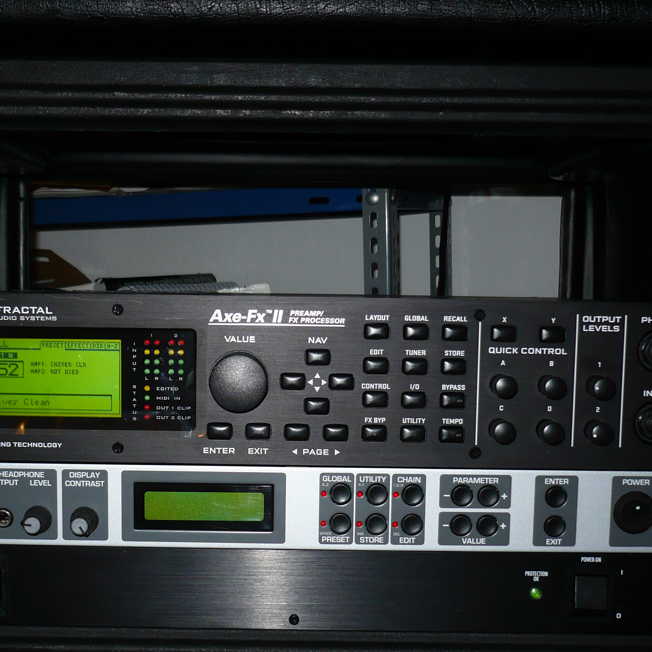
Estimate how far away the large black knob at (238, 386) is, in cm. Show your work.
Edges: (238, 352), (238, 412)
True span ~ 3.1 cm
Apparent span = 412 - 352 = 60 px
Focal length ~ 1100 px
Distance from the camera = focal length * true span / apparent span = 1100 * 3.1 / 60 = 56.8 cm
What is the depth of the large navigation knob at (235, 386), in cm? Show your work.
Edges: (238, 352), (238, 413)
True span ~ 3.2 cm
Apparent span = 413 - 352 = 61 px
Distance from the camera = focal length * true span / apparent span = 1100 * 3.2 / 61 = 57.7 cm
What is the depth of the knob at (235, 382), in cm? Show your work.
Edges: (238, 352), (238, 413)
True span ~ 3.2 cm
Apparent span = 413 - 352 = 61 px
Distance from the camera = focal length * true span / apparent span = 1100 * 3.2 / 61 = 57.7 cm
